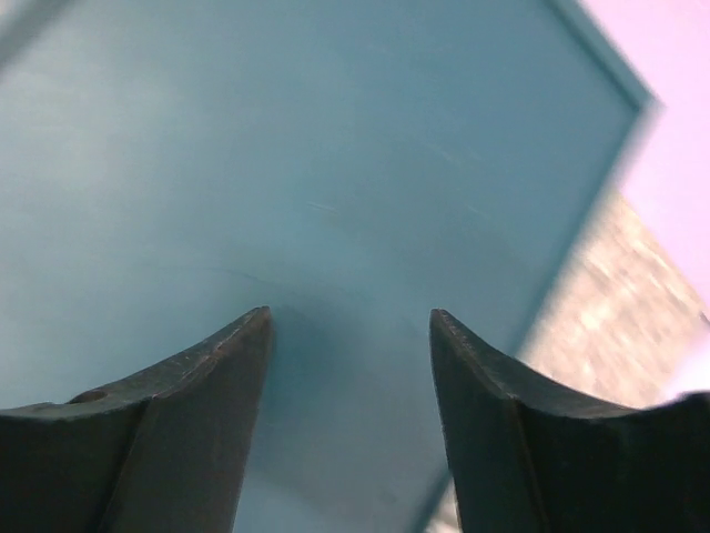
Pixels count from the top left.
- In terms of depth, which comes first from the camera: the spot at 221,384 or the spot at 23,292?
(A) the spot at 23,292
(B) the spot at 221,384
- B
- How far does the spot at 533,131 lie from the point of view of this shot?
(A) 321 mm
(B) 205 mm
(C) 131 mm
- B
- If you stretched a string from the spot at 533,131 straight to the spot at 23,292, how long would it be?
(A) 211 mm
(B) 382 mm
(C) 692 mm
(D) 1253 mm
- A
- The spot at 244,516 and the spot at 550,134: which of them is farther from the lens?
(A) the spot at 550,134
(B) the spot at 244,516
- A
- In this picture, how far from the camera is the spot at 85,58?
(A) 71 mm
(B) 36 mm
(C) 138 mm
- C
